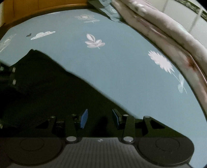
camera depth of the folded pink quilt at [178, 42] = 12.6 in.
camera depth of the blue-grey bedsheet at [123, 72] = 10.9 in.
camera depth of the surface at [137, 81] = 10.5 in.
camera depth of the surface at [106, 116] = 7.5 in.
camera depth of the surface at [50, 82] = 8.4 in.
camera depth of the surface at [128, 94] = 9.4 in.
